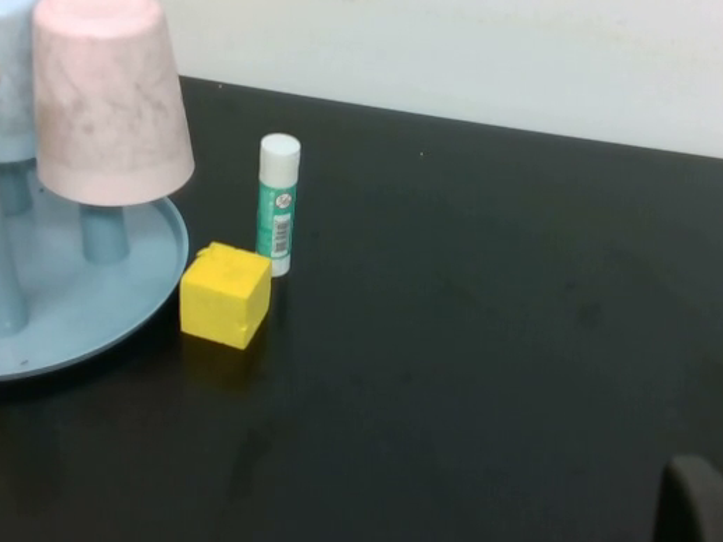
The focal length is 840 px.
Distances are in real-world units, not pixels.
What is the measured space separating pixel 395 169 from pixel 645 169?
0.567 ft

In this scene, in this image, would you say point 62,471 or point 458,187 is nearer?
point 62,471

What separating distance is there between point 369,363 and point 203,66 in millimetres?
285

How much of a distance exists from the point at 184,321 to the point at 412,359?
4.26 inches

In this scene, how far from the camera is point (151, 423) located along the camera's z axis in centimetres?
35.4

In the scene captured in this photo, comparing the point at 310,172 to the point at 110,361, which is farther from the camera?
the point at 310,172

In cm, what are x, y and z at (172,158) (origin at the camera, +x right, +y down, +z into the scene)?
(-8.4, -5.0, 37.8)

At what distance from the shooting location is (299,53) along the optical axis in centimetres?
57.1

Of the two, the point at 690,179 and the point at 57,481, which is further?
the point at 690,179

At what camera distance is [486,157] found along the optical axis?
0.55m

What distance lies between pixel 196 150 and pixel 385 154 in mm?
116

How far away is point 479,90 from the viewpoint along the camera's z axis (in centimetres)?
57.7

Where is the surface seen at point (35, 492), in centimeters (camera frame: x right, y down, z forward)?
(-12.3, 8.4, 32.3)

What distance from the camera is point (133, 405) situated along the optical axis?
359 millimetres

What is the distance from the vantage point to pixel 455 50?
1.839 feet

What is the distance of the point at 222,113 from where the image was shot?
0.54m

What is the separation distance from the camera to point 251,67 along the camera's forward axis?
1.905ft

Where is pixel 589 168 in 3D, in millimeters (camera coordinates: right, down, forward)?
(149, -67, 552)

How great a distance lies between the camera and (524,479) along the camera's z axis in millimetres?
359

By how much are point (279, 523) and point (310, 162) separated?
247mm

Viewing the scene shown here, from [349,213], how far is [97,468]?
0.21 meters
